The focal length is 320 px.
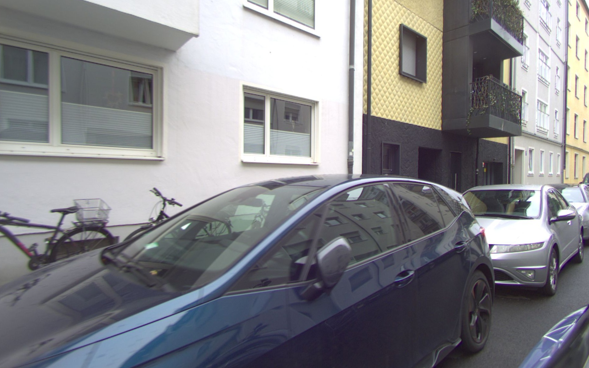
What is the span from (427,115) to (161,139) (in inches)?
327

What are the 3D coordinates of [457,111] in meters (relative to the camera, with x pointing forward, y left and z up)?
(10.54, -5.33, 2.30)

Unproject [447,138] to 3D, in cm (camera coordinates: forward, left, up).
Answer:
(1116, -529, 153)

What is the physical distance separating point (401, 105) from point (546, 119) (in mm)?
16240

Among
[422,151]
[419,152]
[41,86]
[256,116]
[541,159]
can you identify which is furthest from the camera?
[541,159]

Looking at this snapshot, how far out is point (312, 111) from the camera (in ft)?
23.5

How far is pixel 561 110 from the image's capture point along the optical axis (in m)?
22.4

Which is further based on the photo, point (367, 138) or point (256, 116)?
point (256, 116)

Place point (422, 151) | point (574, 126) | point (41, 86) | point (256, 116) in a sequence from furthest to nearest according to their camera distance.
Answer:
1. point (574, 126)
2. point (422, 151)
3. point (256, 116)
4. point (41, 86)

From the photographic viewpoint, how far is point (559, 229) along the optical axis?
4.48m

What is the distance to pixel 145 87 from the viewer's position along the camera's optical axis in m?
5.35

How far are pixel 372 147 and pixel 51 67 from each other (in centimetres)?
663

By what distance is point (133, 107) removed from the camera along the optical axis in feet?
18.0

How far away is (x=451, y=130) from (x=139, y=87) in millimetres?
9934

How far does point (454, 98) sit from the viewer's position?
10.6m

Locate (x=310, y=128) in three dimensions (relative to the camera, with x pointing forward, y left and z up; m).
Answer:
(7.26, -0.36, 1.21)

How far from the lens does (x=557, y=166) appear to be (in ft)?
72.2

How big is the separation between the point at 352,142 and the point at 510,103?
23.0 ft

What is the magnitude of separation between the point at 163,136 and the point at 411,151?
285 inches

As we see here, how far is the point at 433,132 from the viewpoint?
10461mm

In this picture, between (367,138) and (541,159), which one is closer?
(367,138)

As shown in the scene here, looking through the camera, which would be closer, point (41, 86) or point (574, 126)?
point (41, 86)

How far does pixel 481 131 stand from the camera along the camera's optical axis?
11560 mm
